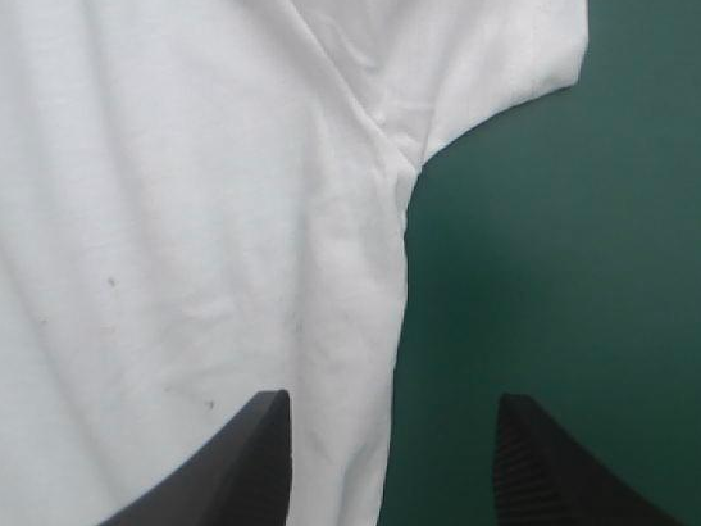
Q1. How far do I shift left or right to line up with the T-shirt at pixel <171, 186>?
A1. My estimate is 2.9 in left.

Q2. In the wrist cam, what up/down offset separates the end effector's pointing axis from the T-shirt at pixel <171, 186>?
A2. Target offset 1.0 in up.

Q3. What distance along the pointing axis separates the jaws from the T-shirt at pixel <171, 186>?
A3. The T-shirt at pixel <171, 186>: 4.1 in.

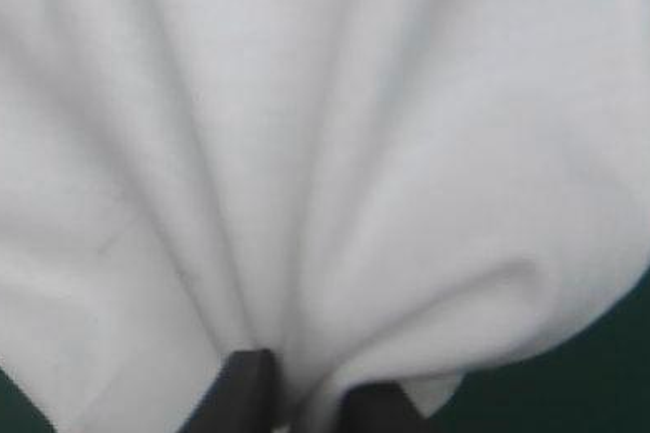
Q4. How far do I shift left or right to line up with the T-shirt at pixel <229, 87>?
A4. My estimate is 0.5 in left.

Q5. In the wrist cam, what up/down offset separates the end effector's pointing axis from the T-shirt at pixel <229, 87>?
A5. Target offset 1.7 in up.

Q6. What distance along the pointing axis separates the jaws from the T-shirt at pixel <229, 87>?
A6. The T-shirt at pixel <229, 87>: 1.1 in.

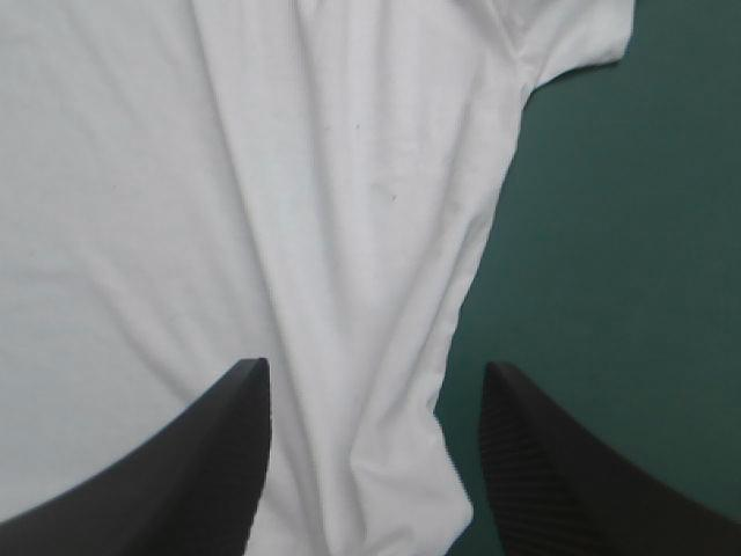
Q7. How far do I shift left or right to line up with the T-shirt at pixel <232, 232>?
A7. My estimate is 3.4 in left.

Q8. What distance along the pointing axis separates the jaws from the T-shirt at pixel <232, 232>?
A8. The T-shirt at pixel <232, 232>: 9.2 in.

